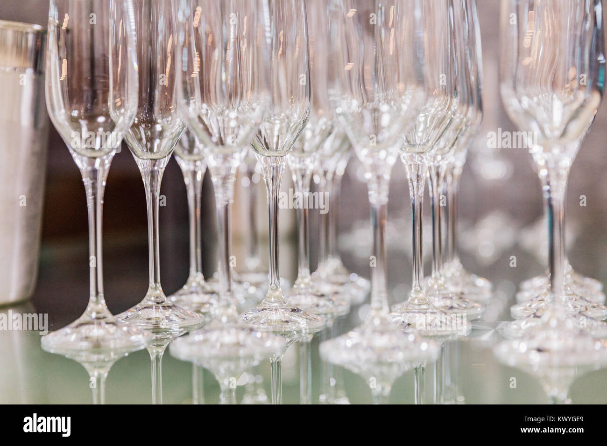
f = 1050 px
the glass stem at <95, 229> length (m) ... 0.097
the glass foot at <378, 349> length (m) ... 0.066
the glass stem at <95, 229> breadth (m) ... 0.007
